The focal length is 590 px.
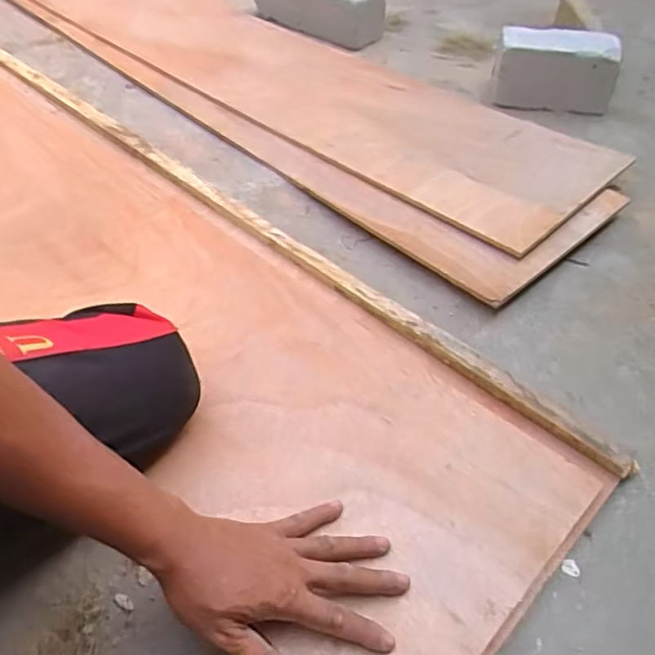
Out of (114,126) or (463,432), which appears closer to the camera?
(463,432)

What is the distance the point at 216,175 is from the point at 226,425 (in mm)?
469

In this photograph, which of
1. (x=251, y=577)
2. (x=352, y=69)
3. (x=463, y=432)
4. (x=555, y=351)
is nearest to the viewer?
(x=251, y=577)

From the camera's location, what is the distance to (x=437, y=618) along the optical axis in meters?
0.45

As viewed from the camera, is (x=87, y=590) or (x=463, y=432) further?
(x=463, y=432)

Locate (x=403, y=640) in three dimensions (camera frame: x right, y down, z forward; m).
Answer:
(0.056, 0.233, 0.437)

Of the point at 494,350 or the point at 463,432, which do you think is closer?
the point at 463,432

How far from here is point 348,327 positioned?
0.67 meters

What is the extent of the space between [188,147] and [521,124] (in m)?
0.54

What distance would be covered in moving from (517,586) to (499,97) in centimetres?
85.8

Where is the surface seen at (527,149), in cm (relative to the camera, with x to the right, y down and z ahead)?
(30.6, -27.3, 90.1)

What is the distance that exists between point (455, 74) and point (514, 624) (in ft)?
3.37

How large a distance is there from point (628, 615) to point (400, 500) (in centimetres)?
19.7

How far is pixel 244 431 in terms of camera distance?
1.882 ft

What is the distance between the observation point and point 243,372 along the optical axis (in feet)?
2.04

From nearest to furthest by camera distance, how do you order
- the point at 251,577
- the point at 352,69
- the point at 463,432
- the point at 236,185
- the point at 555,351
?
the point at 251,577
the point at 463,432
the point at 555,351
the point at 236,185
the point at 352,69

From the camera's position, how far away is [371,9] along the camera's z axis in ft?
3.79

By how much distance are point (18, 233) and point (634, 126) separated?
990 mm

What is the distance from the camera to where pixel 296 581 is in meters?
0.43

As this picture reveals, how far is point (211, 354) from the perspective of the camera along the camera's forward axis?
0.64 metres

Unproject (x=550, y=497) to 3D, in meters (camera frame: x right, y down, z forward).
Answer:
(0.196, 0.149, 0.514)

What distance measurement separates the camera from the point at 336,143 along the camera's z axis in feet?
2.98

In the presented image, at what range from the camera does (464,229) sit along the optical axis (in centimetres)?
77.2
